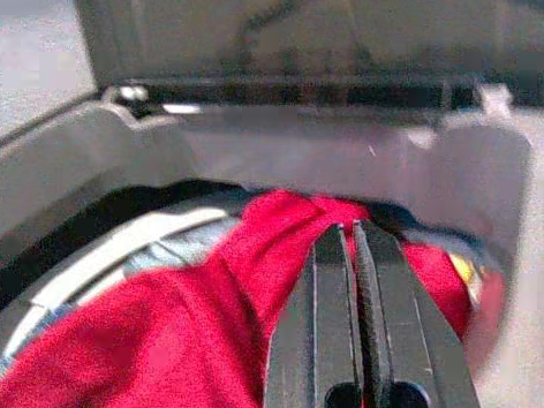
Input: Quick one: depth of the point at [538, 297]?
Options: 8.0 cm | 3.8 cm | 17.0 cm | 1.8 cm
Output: 17.0 cm
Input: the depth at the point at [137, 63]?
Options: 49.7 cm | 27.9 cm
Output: 49.7 cm
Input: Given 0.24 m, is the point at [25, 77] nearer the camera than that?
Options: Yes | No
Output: No
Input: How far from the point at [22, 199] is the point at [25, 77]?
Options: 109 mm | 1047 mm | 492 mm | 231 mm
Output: 231 mm
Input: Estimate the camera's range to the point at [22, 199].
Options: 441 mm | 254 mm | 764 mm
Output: 441 mm
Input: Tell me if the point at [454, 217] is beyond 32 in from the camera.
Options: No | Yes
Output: No
